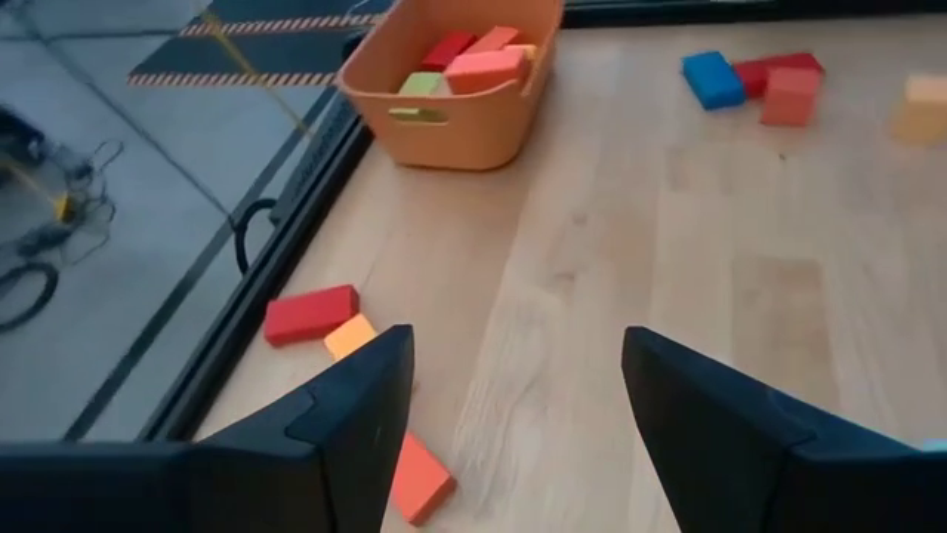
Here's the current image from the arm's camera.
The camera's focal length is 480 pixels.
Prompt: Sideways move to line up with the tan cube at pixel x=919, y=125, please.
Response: 11.1 inches to the right, roughly.

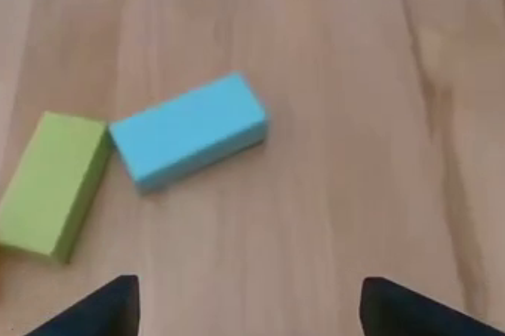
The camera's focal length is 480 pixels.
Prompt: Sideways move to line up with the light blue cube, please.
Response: 0.4 inches to the left, roughly.

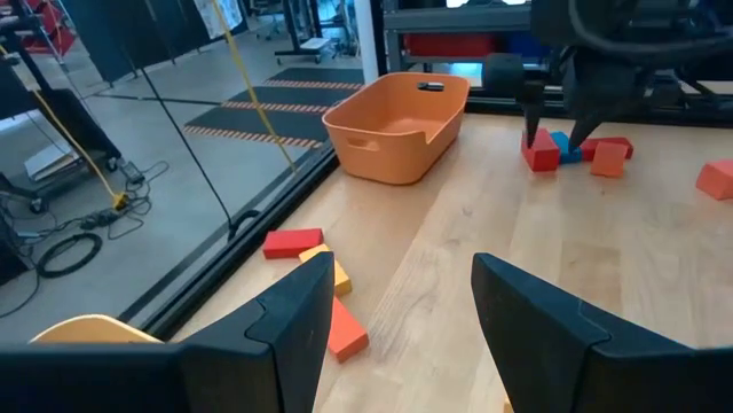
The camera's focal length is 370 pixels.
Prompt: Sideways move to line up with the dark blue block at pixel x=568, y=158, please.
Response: 9.4 inches to the right, roughly.

